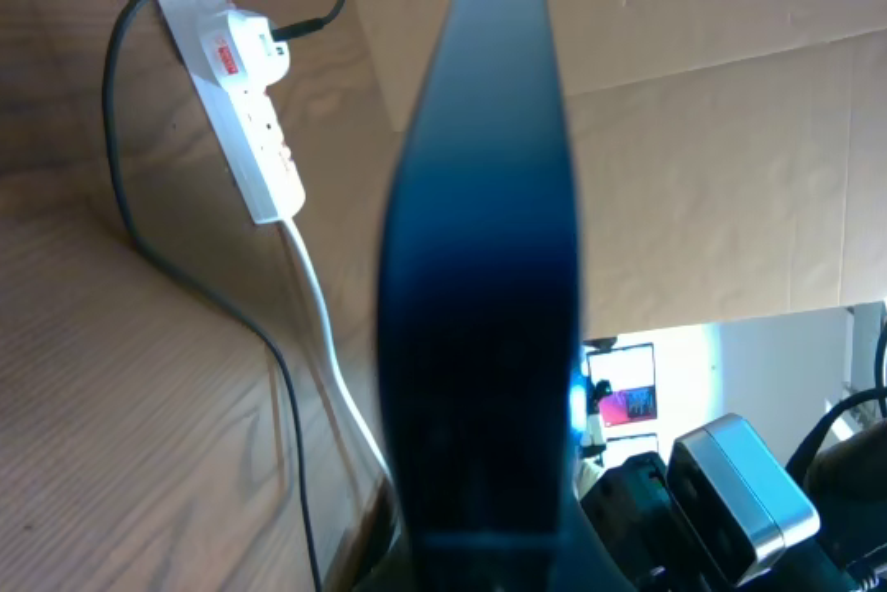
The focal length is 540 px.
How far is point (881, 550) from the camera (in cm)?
20.8
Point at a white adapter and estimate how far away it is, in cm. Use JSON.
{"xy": [235, 58], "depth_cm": 35.8}
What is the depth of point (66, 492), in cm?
24.9
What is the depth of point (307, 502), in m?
0.443
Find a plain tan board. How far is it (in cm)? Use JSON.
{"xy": [758, 161], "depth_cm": 77.8}
